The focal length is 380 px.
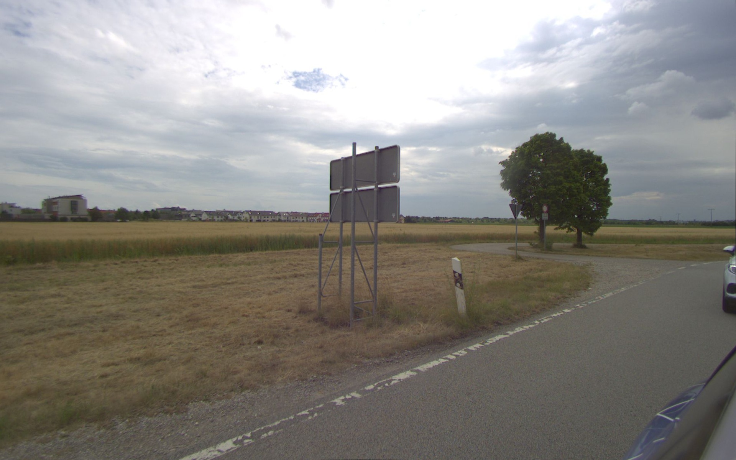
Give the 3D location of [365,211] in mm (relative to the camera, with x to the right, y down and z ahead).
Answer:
(42, -237, 6551)

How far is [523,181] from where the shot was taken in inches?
1124

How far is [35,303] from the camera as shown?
7.70 meters

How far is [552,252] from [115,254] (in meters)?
23.9

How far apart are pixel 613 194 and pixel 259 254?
27.4m

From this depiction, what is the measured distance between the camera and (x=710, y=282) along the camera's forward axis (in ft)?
35.9

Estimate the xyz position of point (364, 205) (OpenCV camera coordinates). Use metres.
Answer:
(0.03, -0.36, 7.06)

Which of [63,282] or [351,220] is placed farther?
[63,282]

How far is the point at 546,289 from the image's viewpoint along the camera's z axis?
9.04 metres

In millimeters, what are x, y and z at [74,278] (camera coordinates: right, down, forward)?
(-8022, 1419, 10565)

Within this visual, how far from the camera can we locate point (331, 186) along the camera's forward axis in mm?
7824

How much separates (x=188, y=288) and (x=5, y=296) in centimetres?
350

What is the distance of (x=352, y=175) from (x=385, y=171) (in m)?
1.00

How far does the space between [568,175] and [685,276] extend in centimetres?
1731

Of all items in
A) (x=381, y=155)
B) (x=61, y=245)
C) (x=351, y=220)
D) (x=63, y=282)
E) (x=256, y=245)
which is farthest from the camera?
(x=256, y=245)

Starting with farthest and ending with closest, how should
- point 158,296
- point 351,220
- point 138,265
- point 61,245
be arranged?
point 61,245
point 138,265
point 158,296
point 351,220

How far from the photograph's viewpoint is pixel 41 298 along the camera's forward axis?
8122mm

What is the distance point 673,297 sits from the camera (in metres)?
8.25

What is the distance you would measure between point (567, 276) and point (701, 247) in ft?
105

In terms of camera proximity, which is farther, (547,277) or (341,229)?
(547,277)

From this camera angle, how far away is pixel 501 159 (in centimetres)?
2894

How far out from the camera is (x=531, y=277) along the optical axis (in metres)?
11.0

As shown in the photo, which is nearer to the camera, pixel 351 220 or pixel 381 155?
pixel 381 155
